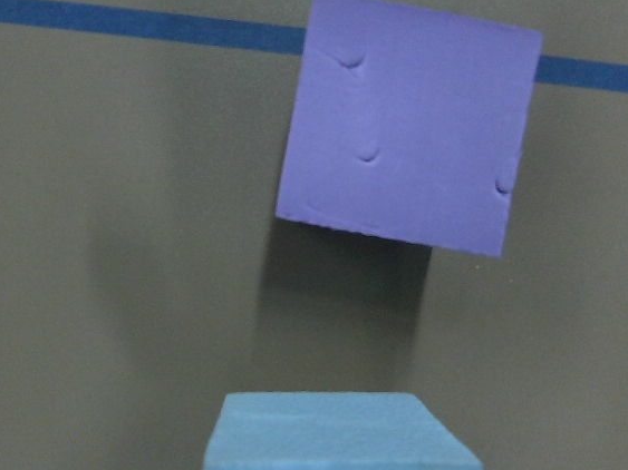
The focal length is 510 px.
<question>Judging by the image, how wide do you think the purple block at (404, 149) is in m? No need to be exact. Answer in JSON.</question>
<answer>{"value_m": 0.06}</answer>
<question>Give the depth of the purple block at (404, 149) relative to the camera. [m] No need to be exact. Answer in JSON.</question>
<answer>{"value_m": 0.13}</answer>
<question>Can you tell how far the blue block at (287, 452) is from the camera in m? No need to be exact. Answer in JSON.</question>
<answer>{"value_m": 0.10}</answer>
